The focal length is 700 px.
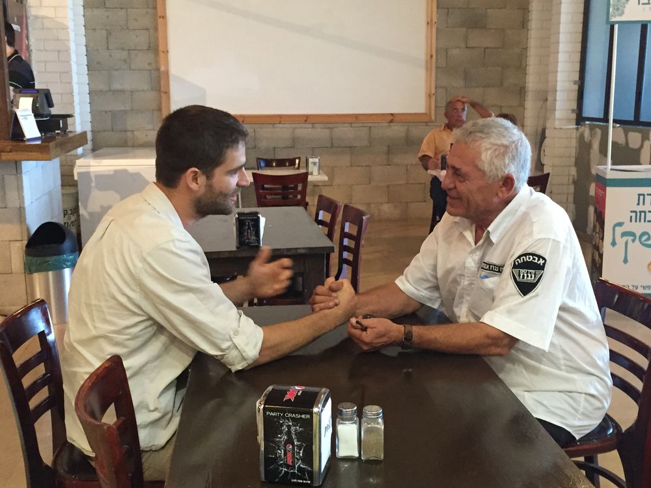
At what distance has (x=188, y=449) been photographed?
1.37m

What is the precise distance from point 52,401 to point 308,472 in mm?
1074

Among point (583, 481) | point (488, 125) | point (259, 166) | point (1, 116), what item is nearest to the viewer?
point (583, 481)

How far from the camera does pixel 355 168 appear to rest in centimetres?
801

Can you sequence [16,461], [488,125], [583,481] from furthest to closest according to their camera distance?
[16,461] → [488,125] → [583,481]

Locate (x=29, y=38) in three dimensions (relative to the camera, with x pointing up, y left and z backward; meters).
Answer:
(1.78, 2.57, -6.11)

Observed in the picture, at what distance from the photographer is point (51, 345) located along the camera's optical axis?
199 cm

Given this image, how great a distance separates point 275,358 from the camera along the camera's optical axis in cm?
183

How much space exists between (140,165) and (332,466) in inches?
202

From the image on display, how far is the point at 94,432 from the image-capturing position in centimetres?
124

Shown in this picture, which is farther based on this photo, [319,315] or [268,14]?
[268,14]

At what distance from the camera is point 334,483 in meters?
1.25

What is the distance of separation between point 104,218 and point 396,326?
0.83m

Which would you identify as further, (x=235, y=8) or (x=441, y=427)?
(x=235, y=8)

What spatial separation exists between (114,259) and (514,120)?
504cm

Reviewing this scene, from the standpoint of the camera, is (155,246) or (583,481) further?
(155,246)

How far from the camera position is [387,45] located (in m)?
7.80

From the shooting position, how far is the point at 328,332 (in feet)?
6.84

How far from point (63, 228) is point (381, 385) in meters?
3.60

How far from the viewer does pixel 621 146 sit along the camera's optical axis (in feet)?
20.6

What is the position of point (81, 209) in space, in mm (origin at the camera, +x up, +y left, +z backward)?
(296, 2076, -5973)

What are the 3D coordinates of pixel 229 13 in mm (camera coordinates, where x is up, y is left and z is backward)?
(2454, 1024, -7500)

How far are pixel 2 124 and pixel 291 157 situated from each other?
3.95 m
